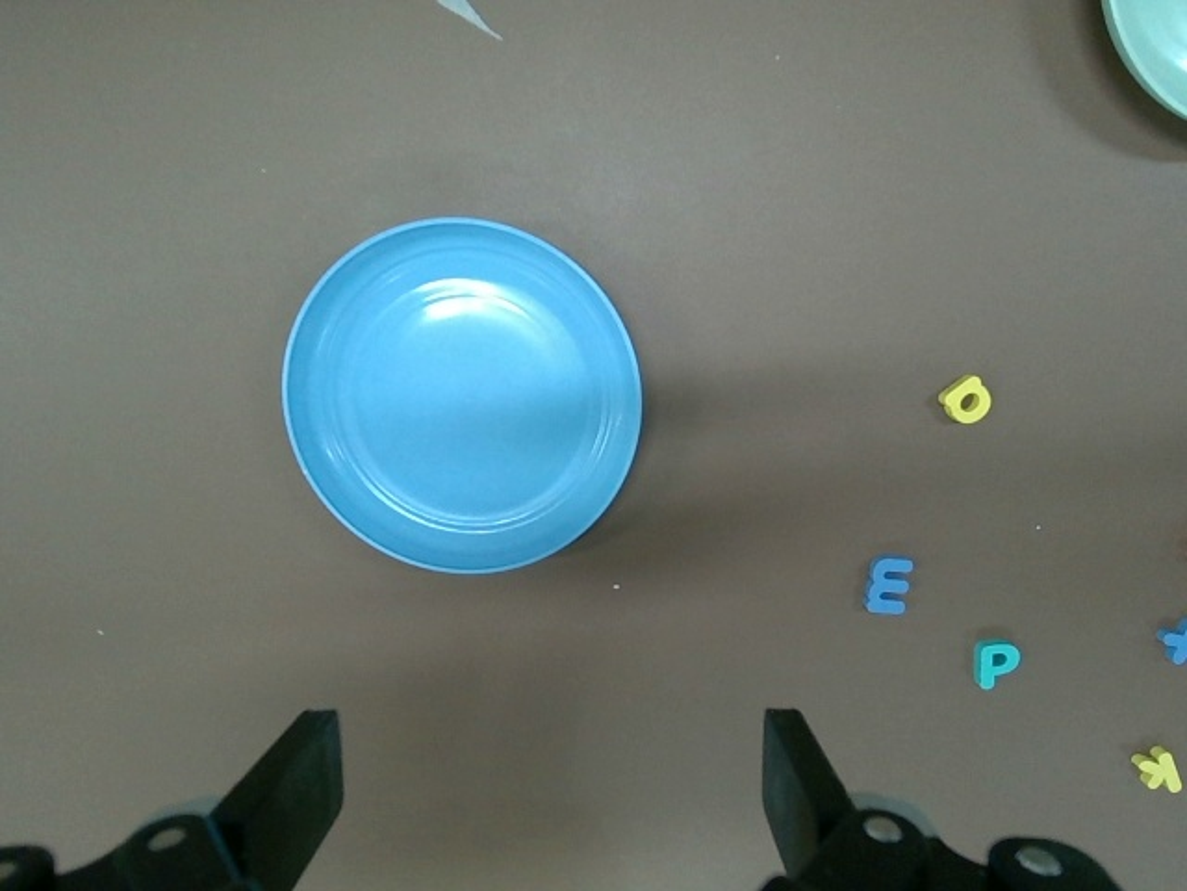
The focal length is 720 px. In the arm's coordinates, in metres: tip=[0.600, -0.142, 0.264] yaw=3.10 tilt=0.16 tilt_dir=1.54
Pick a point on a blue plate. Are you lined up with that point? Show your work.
Blue plate: pixel (466, 394)
Where the gripper would land: (580, 450)
Error right in the image ≈ -0.064 m
Error up in the image ≈ 0.034 m
Image right, in the arm's axes = (cos(yaw), sin(yaw)) = (cos(3.10), sin(3.10)) = (-0.999, 0.042)
Image up, in the arm's axes = (-sin(yaw), cos(yaw)) = (-0.042, -0.999)
Move = error right × image right + error up × image up = -0.064 × (-0.999, 0.042) + 0.034 × (-0.042, -0.999) = (0.063, -0.037) m
Target = tip + move = (0.600, -0.142) + (0.063, -0.037) = (0.663, -0.179) m
Length of the move = √(0.063² + (-0.037)²) = 0.073 m
Lined up (within 0.02 m)? 0.073 ≥ 0.02, so no
